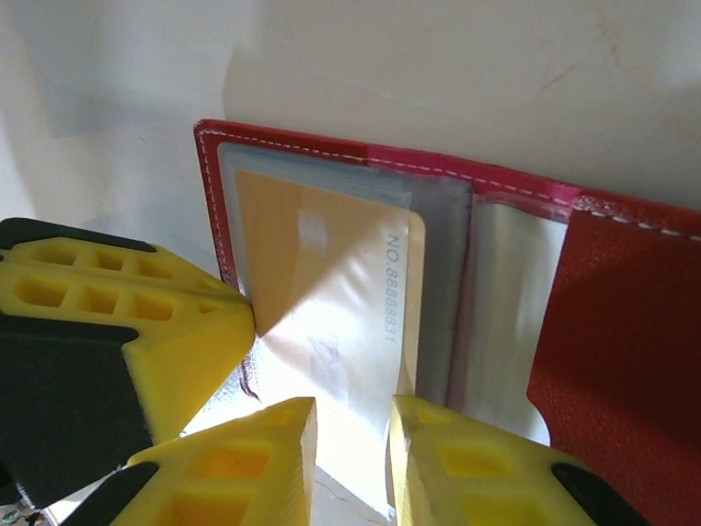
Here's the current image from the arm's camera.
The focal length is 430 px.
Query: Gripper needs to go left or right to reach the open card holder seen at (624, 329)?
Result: Right
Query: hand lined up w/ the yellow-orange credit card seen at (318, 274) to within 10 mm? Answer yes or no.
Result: No
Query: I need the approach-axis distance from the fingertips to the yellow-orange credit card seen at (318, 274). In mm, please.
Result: 19 mm
